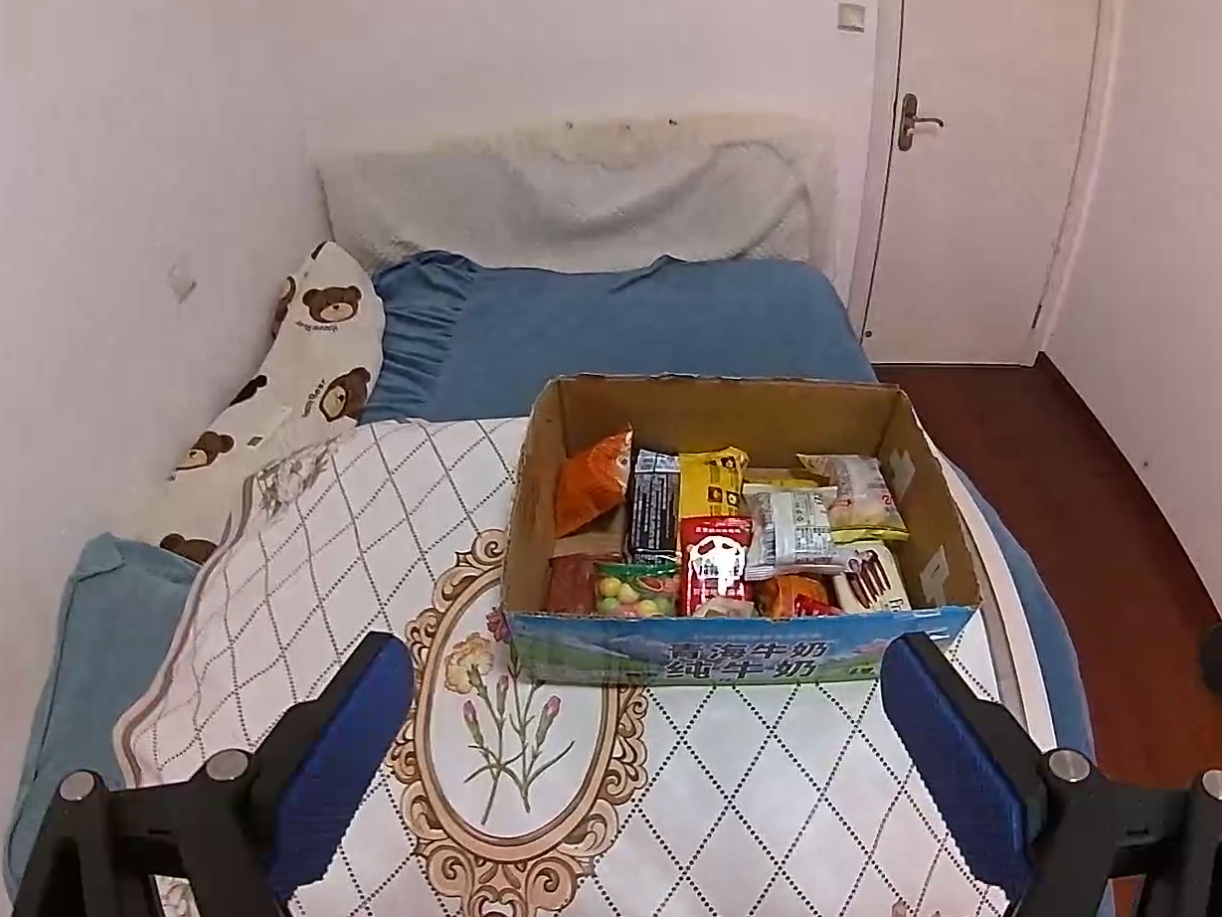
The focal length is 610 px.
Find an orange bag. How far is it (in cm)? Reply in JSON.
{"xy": [592, 483], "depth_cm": 49.4}
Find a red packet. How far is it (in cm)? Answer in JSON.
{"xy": [714, 547], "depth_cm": 46.7}
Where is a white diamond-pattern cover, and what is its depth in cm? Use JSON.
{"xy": [780, 856], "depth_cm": 34.1}
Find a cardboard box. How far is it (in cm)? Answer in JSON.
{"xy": [769, 417], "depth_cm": 54.7}
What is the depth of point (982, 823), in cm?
6.7
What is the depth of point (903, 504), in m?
0.512
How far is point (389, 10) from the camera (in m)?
1.180
